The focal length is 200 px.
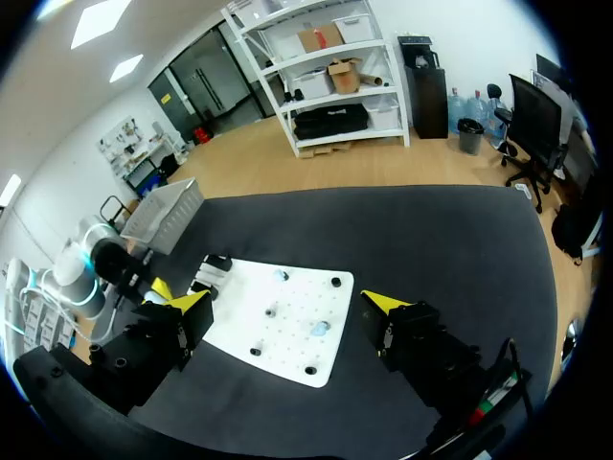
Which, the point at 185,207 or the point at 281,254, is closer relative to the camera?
the point at 281,254

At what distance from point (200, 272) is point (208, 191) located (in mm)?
2193

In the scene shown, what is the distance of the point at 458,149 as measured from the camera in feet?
4.200

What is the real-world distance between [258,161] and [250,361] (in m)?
2.337

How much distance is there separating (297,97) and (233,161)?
4.504ft

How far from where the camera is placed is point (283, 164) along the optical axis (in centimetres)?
205.3

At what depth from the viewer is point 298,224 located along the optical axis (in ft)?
1.226

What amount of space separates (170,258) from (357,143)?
1.912 m

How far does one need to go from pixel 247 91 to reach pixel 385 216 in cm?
389.2

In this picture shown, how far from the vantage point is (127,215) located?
292.4 cm

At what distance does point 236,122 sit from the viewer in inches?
146.05

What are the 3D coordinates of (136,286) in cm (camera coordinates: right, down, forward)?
(-27.4, 10.9, 26.5)

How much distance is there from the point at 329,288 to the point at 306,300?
0.115 feet

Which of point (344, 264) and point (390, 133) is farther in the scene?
point (390, 133)

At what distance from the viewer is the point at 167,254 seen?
0.475m

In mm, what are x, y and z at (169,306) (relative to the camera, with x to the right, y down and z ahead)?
(-60, 40, 78)

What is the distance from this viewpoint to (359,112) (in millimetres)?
1591

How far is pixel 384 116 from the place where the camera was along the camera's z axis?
58.66 inches

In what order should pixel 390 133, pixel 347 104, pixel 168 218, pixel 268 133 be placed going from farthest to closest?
1. pixel 268 133
2. pixel 347 104
3. pixel 390 133
4. pixel 168 218

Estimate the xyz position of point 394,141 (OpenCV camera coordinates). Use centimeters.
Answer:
(97.5, -79.8, 167.3)

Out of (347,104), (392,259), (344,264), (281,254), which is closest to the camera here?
(392,259)

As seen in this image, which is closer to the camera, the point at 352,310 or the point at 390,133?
the point at 352,310

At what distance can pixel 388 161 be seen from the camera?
4.985 ft
